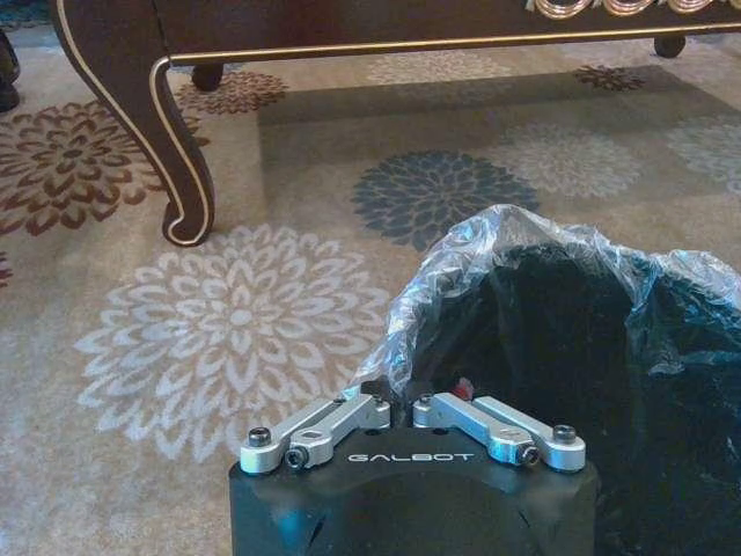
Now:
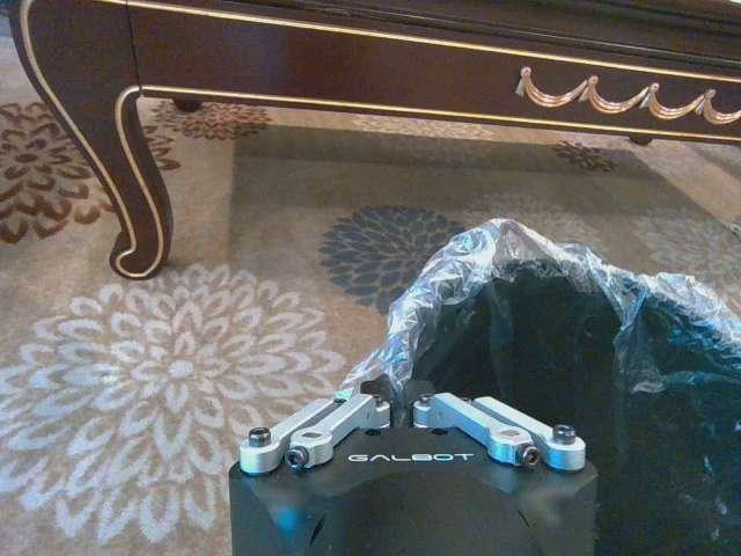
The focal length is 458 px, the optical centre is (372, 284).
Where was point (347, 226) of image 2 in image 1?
[376, 175]
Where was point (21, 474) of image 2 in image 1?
[122, 414]
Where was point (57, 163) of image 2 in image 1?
[99, 155]
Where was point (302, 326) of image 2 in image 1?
[345, 269]
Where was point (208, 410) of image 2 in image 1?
[271, 349]
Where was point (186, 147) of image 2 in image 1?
[213, 124]
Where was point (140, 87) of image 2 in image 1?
[169, 57]
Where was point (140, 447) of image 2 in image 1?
[217, 385]
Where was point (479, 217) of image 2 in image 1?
[504, 150]
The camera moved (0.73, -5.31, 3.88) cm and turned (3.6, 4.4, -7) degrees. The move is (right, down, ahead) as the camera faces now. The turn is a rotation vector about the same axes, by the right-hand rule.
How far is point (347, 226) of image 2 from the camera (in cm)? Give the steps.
Same point in image 1: (376, 175)
Lens distortion: small
With the camera's turn undone = (376, 175) rotated by (-3.6, -4.4, 7) degrees = (352, 204)
Shift in y = 204 − 226 = -22 px
Pixels from centre = 204 − 284 = -80 px
Depth = (focal length × move down − pixels from centre × move ahead) ÷ shift = (458 × (-5.31) − (-80) × 3.88) ÷ (-22) = (-2431.98 − (-310.4)) ÷ (-22) = -2121.58 ÷ (-22) = 96.4 cm
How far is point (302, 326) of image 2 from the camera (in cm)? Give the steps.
Same point in image 1: (345, 269)
Lens distortion: small
With the camera's turn undone = (345, 269) rotated by (-3.6, -4.4, 7) degrees = (310, 292)
Shift in y = 292 − 326 = -34 px
Pixels from centre = 292 − 284 = 8 px
Depth = (focal length × move down − pixels from centre × move ahead) ÷ shift = (458 × (-5.31) − 8 × 3.88) ÷ (-34) = (-2431.98 − 31.04) ÷ (-34) = -2463.02 ÷ (-34) = 72.4 cm
